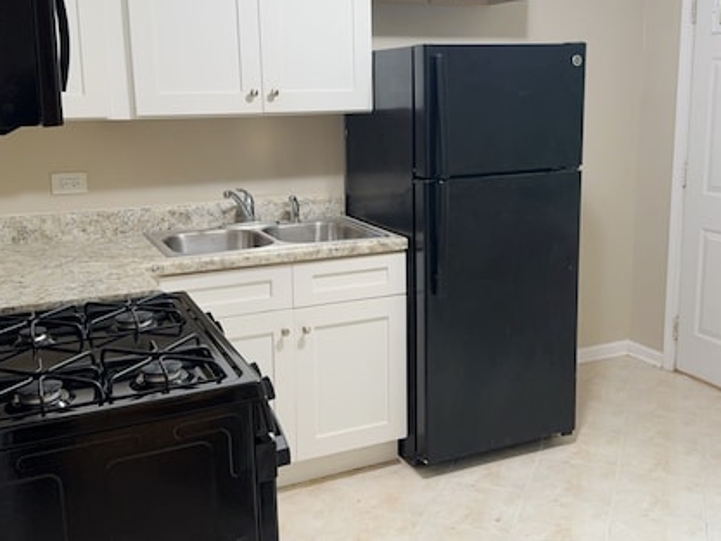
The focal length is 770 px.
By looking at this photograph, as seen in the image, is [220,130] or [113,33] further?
[220,130]

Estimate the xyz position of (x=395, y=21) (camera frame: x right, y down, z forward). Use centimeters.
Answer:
(15, -109, 329)

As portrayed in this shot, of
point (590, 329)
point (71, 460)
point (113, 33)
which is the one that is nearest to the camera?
point (71, 460)

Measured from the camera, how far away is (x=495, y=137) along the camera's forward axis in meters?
2.75

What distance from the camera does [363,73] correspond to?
115 inches

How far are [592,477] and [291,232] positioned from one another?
1537 millimetres

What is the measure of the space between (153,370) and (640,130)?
3243 millimetres

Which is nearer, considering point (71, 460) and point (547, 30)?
point (71, 460)

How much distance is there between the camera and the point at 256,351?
274 centimetres

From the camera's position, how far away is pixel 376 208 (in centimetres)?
308

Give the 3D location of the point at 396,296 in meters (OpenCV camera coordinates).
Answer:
(0.14, 0.10, 2.93)

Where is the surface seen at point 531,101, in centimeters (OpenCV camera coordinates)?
(63, -62, 277)

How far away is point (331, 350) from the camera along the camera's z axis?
9.40 feet

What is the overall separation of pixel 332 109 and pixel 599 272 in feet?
6.16

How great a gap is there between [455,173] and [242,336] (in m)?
0.94

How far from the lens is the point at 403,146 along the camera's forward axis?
2.81 metres

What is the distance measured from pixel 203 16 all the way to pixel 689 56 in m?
2.35

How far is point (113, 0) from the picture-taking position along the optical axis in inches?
100

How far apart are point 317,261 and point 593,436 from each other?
1.49m

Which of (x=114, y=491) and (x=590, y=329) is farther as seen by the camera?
(x=590, y=329)

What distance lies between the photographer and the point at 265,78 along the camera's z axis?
2787 mm

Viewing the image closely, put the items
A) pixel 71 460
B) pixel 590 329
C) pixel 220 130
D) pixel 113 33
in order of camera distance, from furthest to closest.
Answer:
pixel 590 329, pixel 220 130, pixel 113 33, pixel 71 460

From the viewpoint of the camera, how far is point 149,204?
3.07m
